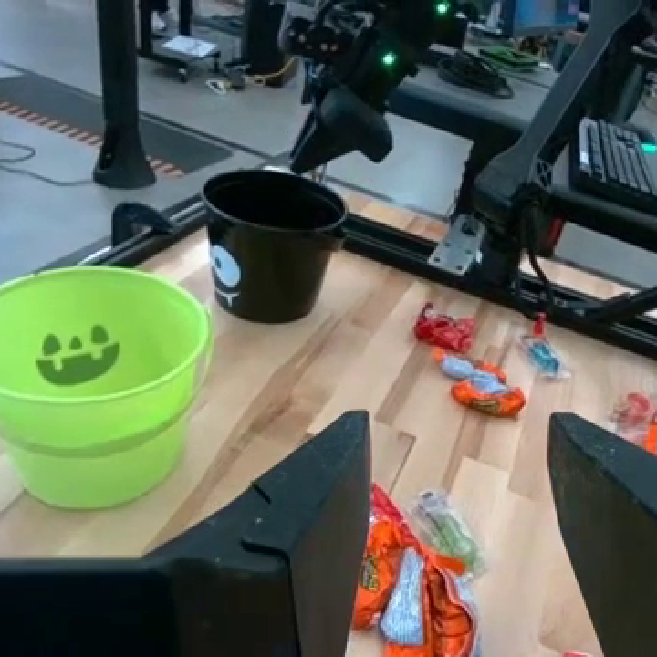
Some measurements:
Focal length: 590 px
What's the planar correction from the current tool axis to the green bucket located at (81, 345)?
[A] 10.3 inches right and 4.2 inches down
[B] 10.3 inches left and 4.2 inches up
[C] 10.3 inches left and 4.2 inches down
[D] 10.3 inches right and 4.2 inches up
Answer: [C] 10.3 inches left and 4.2 inches down
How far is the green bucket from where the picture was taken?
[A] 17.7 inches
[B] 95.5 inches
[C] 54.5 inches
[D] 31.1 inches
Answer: [A] 17.7 inches
